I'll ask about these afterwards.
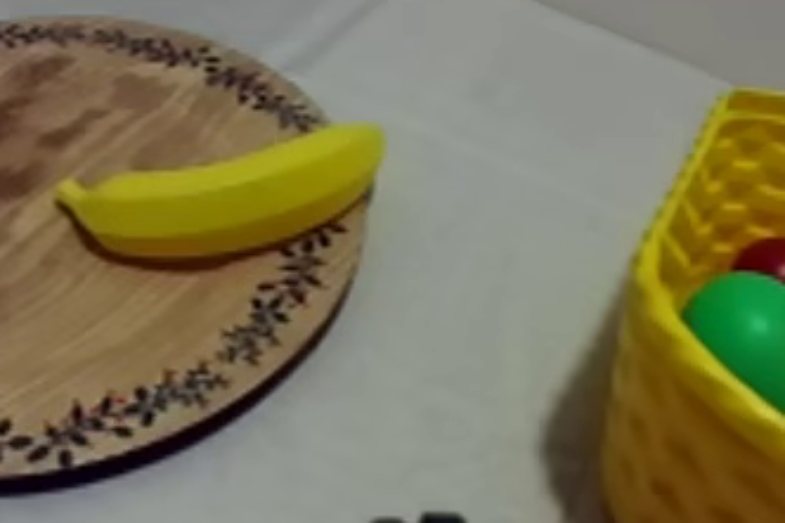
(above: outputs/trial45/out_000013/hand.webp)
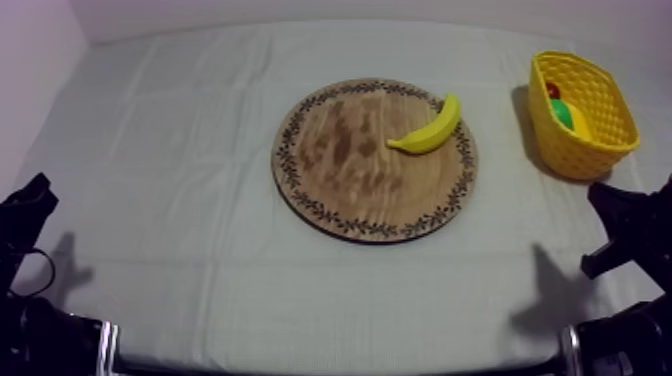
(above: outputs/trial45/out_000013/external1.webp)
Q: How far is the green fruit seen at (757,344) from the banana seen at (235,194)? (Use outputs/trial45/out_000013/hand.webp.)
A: I'd say 21 cm.
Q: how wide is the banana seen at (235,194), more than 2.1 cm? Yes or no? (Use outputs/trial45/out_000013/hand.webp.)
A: Yes.
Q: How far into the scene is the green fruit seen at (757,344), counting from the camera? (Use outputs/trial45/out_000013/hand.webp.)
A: I'd estimate 34 cm.
